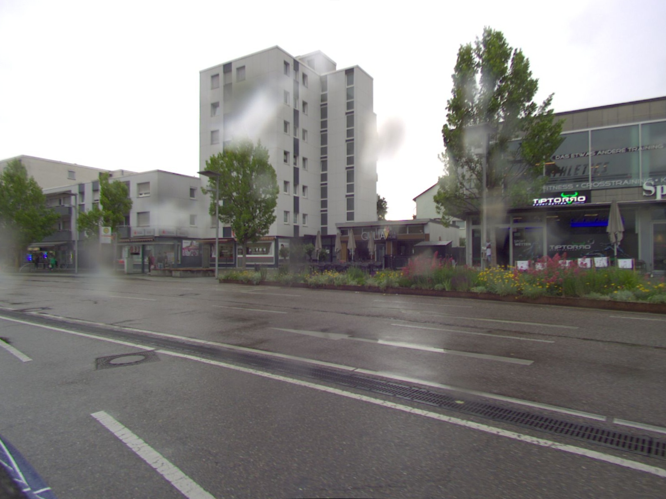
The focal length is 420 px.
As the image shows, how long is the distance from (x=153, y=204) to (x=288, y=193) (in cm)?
1256

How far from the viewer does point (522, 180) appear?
1791cm

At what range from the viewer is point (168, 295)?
50.9 feet

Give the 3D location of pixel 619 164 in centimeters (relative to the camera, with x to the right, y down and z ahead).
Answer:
(1334, -385, 1920)

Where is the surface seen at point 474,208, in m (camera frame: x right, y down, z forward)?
(6.73, -1.90, 19.65)

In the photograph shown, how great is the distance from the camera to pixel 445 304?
35.9 feet

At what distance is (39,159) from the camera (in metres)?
57.4

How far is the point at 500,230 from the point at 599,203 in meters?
4.72

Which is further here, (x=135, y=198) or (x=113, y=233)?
(x=135, y=198)

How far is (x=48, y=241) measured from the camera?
4765cm

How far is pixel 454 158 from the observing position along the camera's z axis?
65.1ft

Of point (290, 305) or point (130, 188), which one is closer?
point (290, 305)

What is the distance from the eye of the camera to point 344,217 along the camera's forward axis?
42.2 metres

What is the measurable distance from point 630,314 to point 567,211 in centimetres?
1393

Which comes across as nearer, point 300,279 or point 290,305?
point 290,305

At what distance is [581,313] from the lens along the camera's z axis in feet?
29.6

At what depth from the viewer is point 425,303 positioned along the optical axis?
37.1 ft

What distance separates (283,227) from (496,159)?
23.1 metres

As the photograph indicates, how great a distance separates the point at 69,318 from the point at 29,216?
38.9m

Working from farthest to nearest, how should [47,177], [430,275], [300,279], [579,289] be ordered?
[47,177]
[300,279]
[430,275]
[579,289]

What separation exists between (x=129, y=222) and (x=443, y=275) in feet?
118

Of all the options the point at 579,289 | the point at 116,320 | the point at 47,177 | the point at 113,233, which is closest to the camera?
the point at 116,320

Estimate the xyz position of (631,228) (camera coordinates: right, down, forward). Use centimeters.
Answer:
(1385, -92, 1910)
